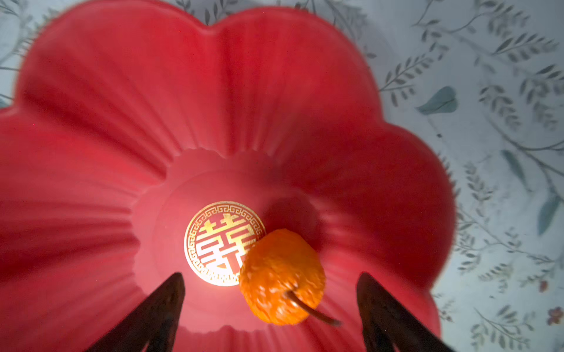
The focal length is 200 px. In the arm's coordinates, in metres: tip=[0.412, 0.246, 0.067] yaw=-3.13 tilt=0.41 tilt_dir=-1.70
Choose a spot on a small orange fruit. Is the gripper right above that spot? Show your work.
Small orange fruit: at (282, 277)
Where the gripper would land: (268, 267)
Gap right in the picture: about 0.008 m
Gap up in the picture: about -0.004 m
Picture right, in the arm's axes = (cos(yaw), sin(yaw)) = (cos(-3.13), sin(-3.13)) = (-1.000, -0.012)
Picture up, in the arm's axes = (-sin(yaw), cos(yaw)) = (0.012, -1.000)
Move = gap right * picture right + gap up * picture up = 0.008 * (-1.000, -0.012) + (-0.004) * (0.012, -1.000) = (-0.008, 0.004) m
Goal = tip + move = (0.412, 0.246) + (-0.008, 0.004) = (0.404, 0.250) m
Length of the move = sqrt((-0.008)^2 + 0.004^2) = 0.009 m
Lined up (within 0.02 m)? 0.009 < 0.02, so yes
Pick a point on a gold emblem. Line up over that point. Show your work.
Gold emblem: at (213, 240)
Where the gripper would land: (268, 267)
Gap right in the picture: about -0.037 m
Gap up in the picture: about 0.000 m
Picture right, in the arm's axes = (cos(yaw), sin(yaw)) = (cos(-3.13), sin(-3.13)) = (-1.000, -0.012)
Picture up, in the arm's axes = (-sin(yaw), cos(yaw)) = (0.012, -1.000)
Move = gap right * picture right + gap up * picture up = -0.037 * (-1.000, -0.012) + 0.000 * (0.012, -1.000) = (0.037, 0.000) m
Goal = tip + move = (0.412, 0.246) + (0.037, 0.000) = (0.449, 0.246) m
Length of the move = sqrt(0.037^2 + 0.000^2) = 0.037 m
Lined up before the move (within 0.02 m)? 0.037 >= 0.02, so no
